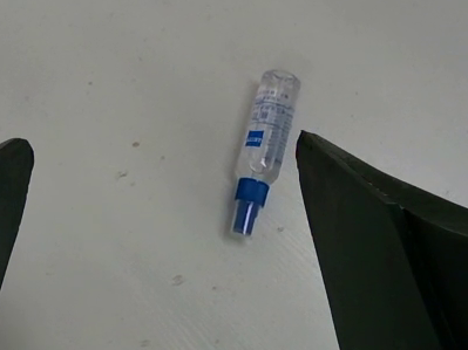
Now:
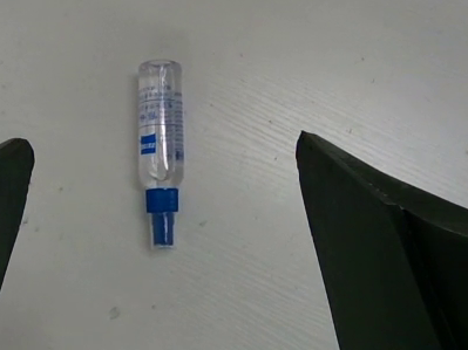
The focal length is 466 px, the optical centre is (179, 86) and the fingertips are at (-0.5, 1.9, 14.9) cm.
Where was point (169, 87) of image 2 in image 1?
[286, 96]
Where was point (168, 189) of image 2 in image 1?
[260, 182]
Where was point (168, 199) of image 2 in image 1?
[257, 191]
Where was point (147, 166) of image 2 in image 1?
[247, 158]
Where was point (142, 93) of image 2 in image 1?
[260, 95]
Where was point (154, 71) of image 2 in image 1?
[275, 81]
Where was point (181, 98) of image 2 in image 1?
[292, 113]
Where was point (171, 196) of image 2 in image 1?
[261, 189]
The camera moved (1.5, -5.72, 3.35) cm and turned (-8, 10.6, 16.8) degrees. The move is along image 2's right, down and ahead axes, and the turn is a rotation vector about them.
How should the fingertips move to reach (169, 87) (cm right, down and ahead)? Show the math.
Same point in image 1: (286, 96)
Lens distortion: small
With the camera's turn undone = (286, 96) rotated by (8, -10.6, -16.8) degrees = (189, 13)
Disparity in y = 13 - 87 = -74 px
Pixels from centre = 13 - 86 = -73 px
Depth = (focal length * move down - pixels from centre * move ahead) / disparity = (466 * (-5.72) - (-73) * 3.35) / (-74) = (-2665.52 - (-244.55)) / (-74) = -2420.97 / (-74) = 32.7 cm
Right of the camera = (x - centre x) * depth / focal length = (169 - 179) * 32.7 / 466 = -0.7 cm
Down from the camera = (y - centre y) * depth / focal length = (87 - 86) * 32.7 / 466 = 0.1 cm
From the fingertips = (right, down, depth) - fingertips = (-0.7, 0.1, 32.7) - (-0.5, 1.9, 14.9) = (-0.2, -1.8, 17.8) cm
Is that point where the fingertips would close? no
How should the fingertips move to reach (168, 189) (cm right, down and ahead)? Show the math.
Same point in image 1: (260, 182)
Lens distortion: small
With the camera's turn undone = (260, 182) rotated by (8, -10.6, -16.8) degrees = (188, 101)
Disparity in y = 101 - 189 = -88 px
Pixels from centre = 101 - 86 = 15 px
Depth = (focal length * move down - pixels from centre * move ahead) / disparity = (466 * (-5.72) - 15 * 3.35) / (-88) = (-2665.52 - 50.25) / (-88) = -2715.77 / (-88) = 30.9 cm
Right of the camera = (x - centre x) * depth / focal length = (168 - 179) * 30.9 / 466 = -0.7 cm
Down from the camera = (y - centre y) * depth / focal length = (189 - 86) * 30.9 / 466 = 6.8 cm
From the fingertips = (right, down, depth) - fingertips = (-0.7, 6.8, 30.9) - (-0.5, 1.9, 14.9) = (-0.2, 4.9, 16.0) cm
Is that point where the fingertips would close? no
